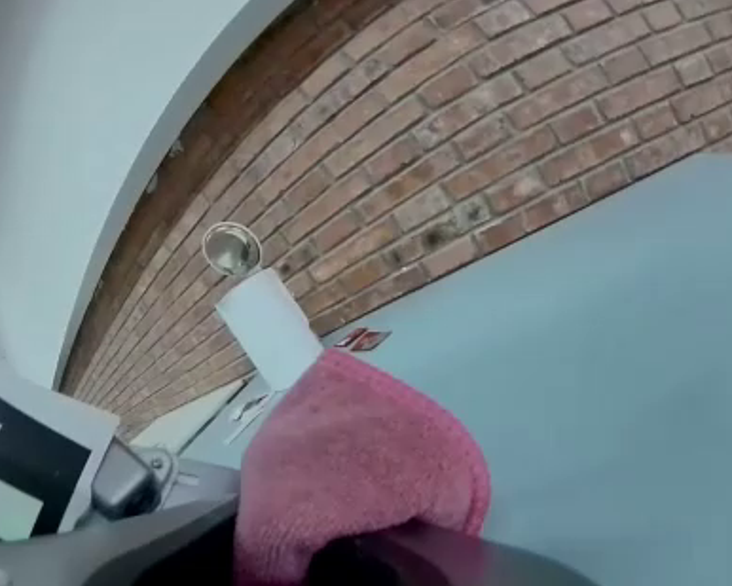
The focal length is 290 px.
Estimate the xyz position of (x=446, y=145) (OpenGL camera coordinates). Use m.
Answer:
(0.168, 0.293, -0.579)

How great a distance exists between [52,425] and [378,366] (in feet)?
1.262

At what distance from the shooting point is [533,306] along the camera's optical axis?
339 mm

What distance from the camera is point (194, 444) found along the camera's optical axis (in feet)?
1.549

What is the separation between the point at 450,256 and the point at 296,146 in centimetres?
41.5

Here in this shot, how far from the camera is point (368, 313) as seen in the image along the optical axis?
71.4 cm

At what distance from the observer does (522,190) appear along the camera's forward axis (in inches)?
22.51

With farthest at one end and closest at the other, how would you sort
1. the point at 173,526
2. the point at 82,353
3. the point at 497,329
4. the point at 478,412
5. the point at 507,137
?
the point at 82,353 → the point at 507,137 → the point at 497,329 → the point at 478,412 → the point at 173,526

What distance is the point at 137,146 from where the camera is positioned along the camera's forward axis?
0.559 metres

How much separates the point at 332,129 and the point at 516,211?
0.407 metres

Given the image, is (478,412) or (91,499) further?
(478,412)

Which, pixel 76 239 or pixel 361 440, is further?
pixel 76 239

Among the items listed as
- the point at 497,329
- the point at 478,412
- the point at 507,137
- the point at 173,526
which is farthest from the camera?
the point at 507,137

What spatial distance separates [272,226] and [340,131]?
27.6 centimetres

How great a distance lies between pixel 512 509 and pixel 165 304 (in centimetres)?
110.5

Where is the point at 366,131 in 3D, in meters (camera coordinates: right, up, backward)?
(0.015, 0.339, -0.600)

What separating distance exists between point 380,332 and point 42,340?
2.135 meters

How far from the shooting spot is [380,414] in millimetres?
89

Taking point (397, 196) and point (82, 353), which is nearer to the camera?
point (397, 196)

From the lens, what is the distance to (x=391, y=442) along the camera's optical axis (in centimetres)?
8.2

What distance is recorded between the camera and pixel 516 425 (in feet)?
0.634

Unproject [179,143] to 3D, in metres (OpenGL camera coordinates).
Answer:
(-0.489, 0.457, -0.679)

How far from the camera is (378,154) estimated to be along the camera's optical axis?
61.1 cm
